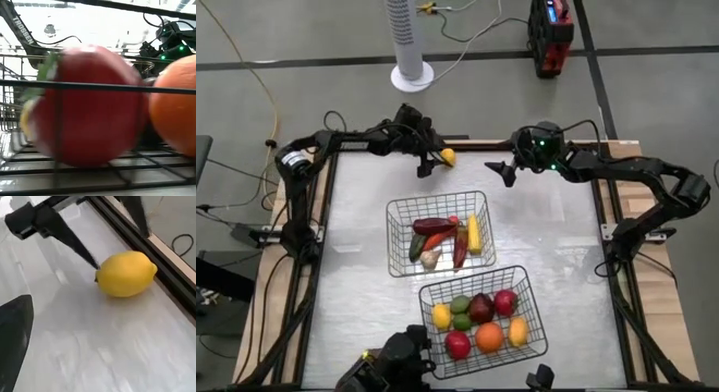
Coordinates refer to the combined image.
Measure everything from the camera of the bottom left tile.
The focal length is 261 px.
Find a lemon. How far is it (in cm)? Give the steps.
Pixel: (126, 273)
Edges: (107, 293), (145, 255)
Size in pixels = √((145 − 107)² + (293 − 255)²) = 54 px
Actual size ≈ 6.2 cm
Distance from the camera = focal length × actual size ÷ size in pixels = 261 × 6.2 ÷ 54 = 30.0 cm
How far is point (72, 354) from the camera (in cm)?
27.1
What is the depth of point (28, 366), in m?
0.266
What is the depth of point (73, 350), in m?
0.273
